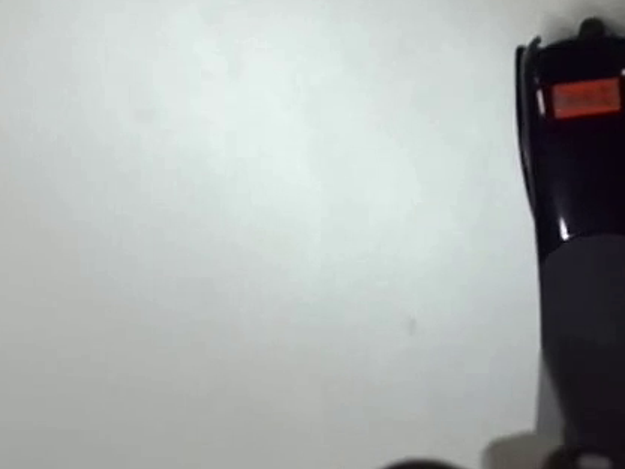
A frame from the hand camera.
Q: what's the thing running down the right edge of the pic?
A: a dark gripper finger or tool-like part
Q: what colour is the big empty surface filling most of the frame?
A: It's a pale greyish white.
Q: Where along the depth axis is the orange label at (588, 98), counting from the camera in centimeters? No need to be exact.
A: 25
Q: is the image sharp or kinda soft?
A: It's fairly soft and blurry, with little fine detail.
